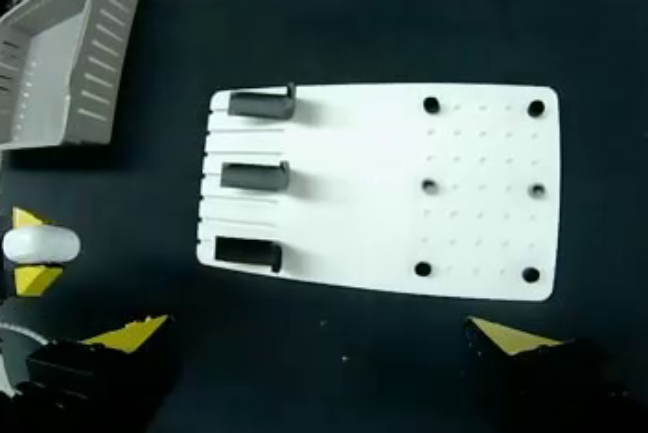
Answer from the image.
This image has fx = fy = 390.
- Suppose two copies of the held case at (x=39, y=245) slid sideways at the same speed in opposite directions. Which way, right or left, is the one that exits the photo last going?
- Right.
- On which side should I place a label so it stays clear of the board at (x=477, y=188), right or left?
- Left.
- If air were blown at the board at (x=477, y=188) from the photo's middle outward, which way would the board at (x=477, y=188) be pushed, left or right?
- Right.
